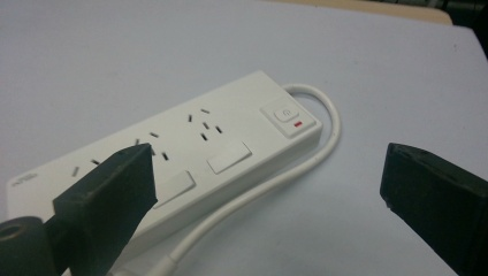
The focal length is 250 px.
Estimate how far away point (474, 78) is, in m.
0.256
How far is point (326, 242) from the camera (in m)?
0.162
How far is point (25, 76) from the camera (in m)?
0.283
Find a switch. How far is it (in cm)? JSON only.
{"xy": [234, 152], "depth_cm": 17.8}
